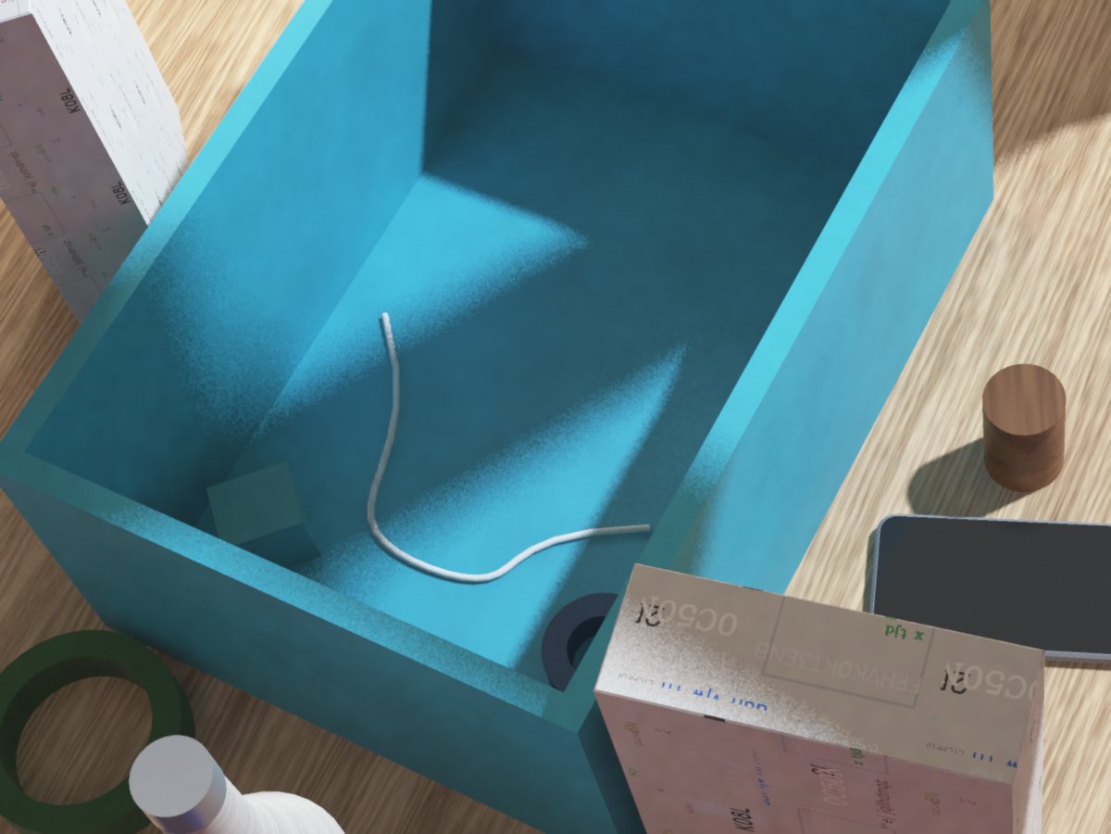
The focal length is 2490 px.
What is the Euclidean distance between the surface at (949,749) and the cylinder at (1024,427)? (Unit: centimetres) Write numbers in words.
twenty-eight centimetres
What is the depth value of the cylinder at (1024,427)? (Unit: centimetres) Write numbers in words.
one hundred fifteen centimetres
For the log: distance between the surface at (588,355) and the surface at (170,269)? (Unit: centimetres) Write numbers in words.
twenty-three centimetres
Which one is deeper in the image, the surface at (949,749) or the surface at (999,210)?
the surface at (999,210)
